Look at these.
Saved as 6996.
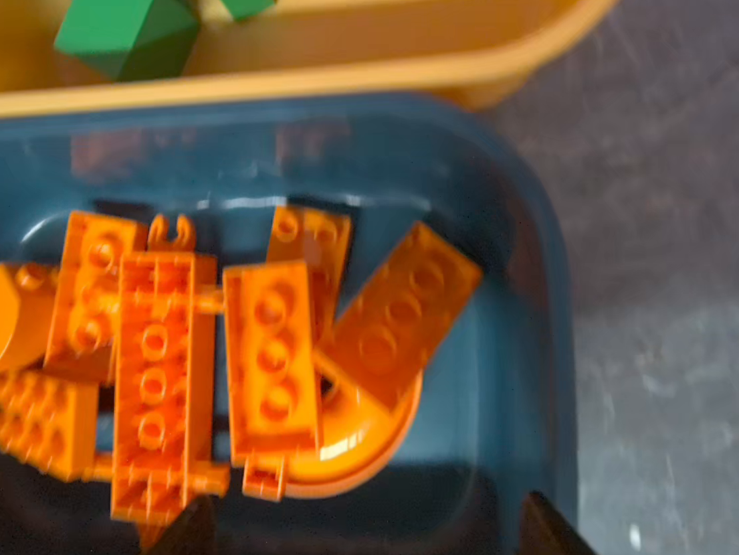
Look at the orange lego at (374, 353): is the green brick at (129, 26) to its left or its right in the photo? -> left
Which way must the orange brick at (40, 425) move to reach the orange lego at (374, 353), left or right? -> right
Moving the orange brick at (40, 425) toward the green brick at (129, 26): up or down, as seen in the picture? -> up
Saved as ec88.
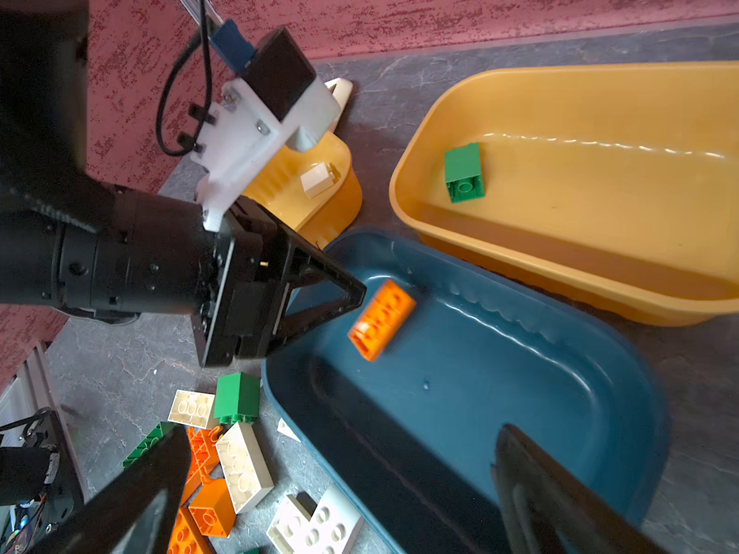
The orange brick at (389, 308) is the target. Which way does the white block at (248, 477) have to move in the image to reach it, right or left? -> right
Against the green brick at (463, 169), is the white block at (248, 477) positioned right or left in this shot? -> left
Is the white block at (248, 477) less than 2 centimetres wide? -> no
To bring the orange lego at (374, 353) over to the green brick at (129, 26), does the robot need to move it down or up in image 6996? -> up
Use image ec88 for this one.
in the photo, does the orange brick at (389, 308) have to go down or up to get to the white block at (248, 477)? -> down
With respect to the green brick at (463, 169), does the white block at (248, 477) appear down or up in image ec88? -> down
